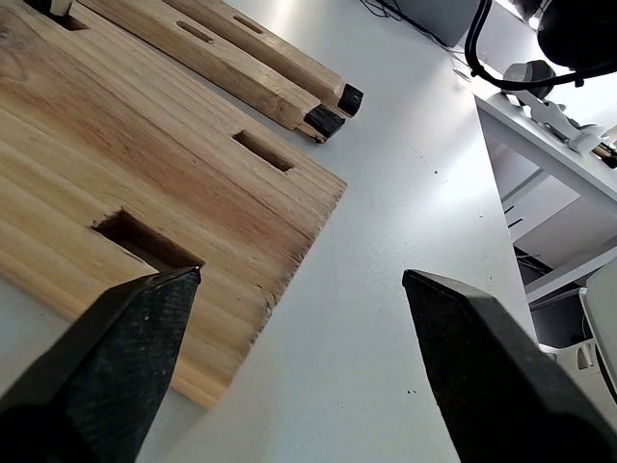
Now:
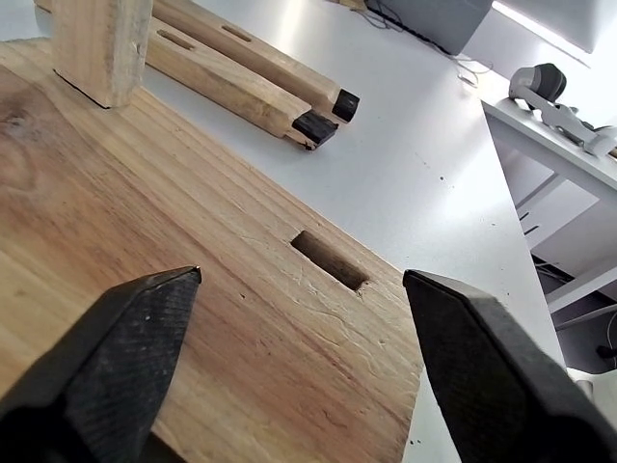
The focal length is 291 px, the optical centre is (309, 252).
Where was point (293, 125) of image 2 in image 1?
[305, 119]
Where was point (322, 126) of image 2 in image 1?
[330, 121]
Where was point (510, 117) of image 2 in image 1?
[500, 112]
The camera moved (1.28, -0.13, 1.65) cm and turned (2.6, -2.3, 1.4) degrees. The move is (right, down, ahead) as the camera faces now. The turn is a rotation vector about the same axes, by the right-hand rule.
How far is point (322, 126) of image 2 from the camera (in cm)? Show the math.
Same point in image 1: (330, 121)
Lens distortion: small
Corrected for the turn = (330, 121) rotated by (-2.6, 2.3, -1.4) degrees = (338, 136)
Parallax in x = 338 − 322 = 16 px
Pixels from centre = 338 − 309 = 29 px
Depth = (focal length × move right − pixels from centre × move ahead) / parallax = (291 × 1.28 − 29 × 1.65) / 16 = (372.48 − 47.85) / 16 = 324.63 / 16 = 20.3 cm
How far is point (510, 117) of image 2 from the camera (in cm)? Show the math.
Same point in image 1: (500, 112)
Lens distortion: small
Corrected for the turn = (500, 112) rotated by (-2.6, 2.3, -1.4) degrees = (509, 120)
Parallax in y = 120 − 117 = 3 px, too small to triangulate
Depth ≈ 67.7 cm
